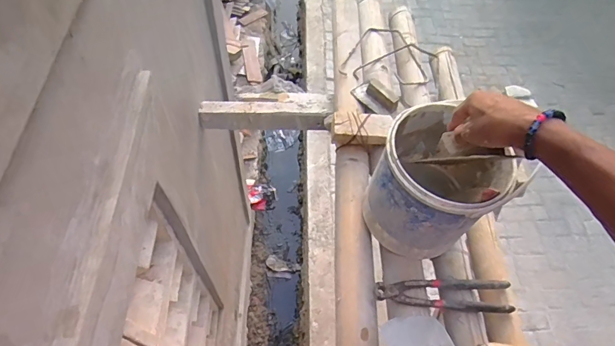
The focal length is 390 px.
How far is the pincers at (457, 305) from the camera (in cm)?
62.7
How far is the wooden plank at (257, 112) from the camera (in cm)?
92.2
